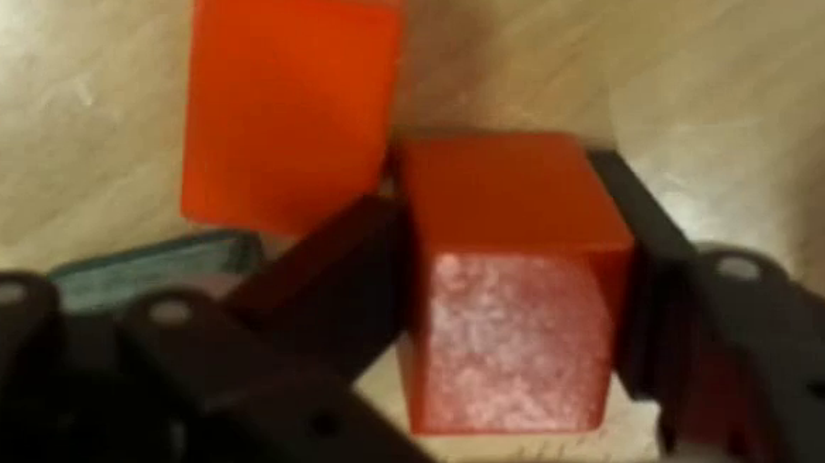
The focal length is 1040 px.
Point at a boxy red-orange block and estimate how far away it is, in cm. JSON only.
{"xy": [516, 216], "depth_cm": 14.3}
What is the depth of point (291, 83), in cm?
14.3
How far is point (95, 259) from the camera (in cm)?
18.4
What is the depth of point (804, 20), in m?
0.15
